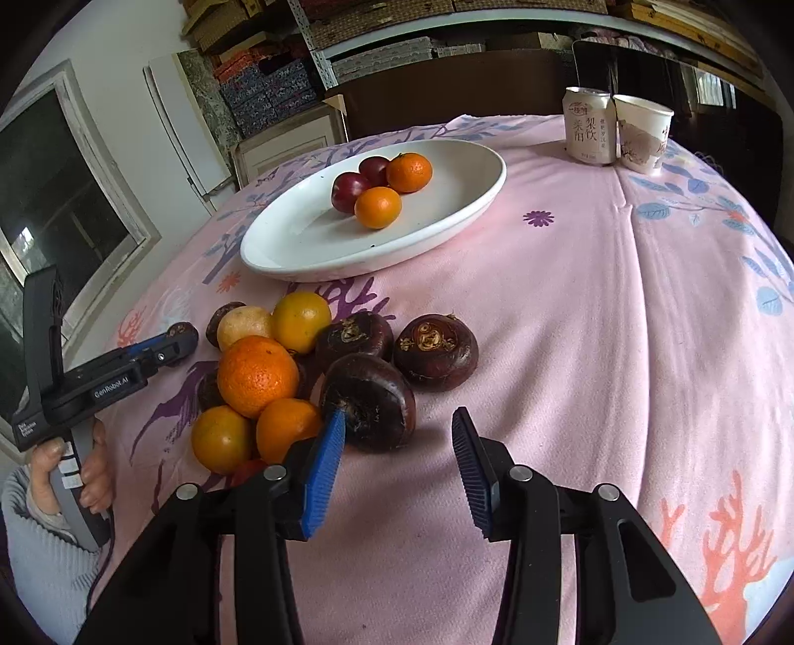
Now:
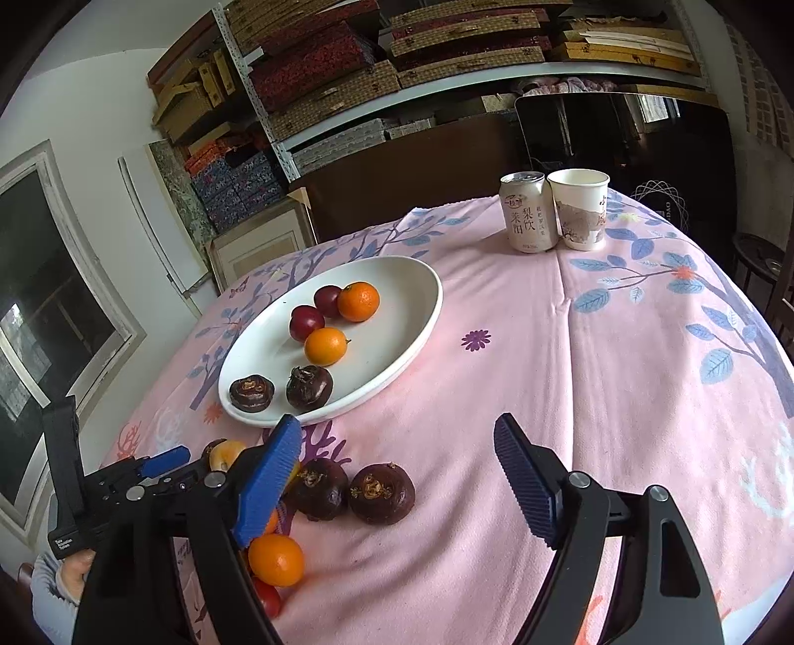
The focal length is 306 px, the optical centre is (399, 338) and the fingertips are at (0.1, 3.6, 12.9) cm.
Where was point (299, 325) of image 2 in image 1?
[342, 190]
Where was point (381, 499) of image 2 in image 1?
[441, 352]
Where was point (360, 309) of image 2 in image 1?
[411, 178]
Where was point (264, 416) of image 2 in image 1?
[292, 272]
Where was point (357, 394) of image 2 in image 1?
[408, 239]
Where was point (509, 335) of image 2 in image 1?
[573, 220]
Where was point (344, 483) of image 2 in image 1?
[388, 338]
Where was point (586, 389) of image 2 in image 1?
[655, 281]
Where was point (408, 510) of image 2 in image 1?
[470, 372]
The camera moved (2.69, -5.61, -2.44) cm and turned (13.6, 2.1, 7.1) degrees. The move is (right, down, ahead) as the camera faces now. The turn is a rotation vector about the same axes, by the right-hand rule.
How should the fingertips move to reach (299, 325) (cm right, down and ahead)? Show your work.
In image 1: (342, 190)
Lens distortion: too large to triangulate
Estimated depth ≈ 31.4 cm
Right of the camera ≈ -10.6 cm
Down from the camera ≈ -1.4 cm
Offset = (right, down, depth) − fingertips = (-10.6, -1.4, 31.4) − (0.1, 3.6, 12.9) = (-10.7, -5.0, 18.5) cm
Between the fingers? no
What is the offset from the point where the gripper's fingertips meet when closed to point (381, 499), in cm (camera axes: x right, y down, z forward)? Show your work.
In image 1: (441, 352)
Lens distortion: too large to triangulate
Estimated depth ≈ 15.8 cm
Right of the camera ≈ -1.0 cm
Down from the camera ≈ 9.2 cm
Offset = (right, down, depth) − fingertips = (-1.0, 9.2, 15.8) − (0.1, 3.6, 12.9) = (-1.1, 5.6, 2.9) cm
Between the fingers? no
